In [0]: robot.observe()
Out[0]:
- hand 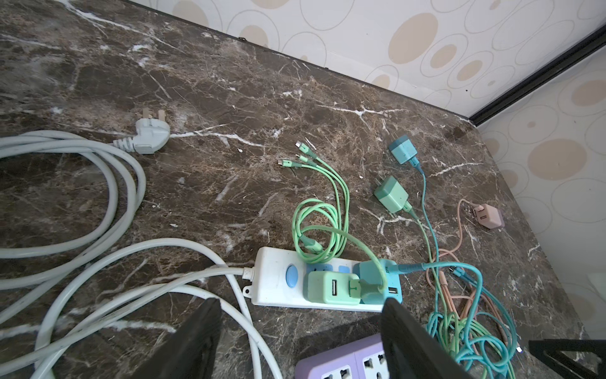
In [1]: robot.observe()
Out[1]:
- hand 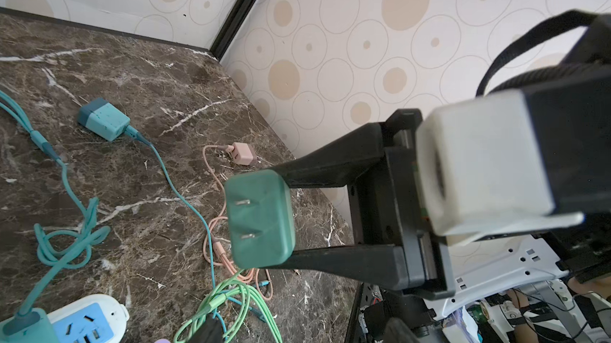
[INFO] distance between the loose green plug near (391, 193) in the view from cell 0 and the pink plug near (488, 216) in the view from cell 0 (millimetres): 273
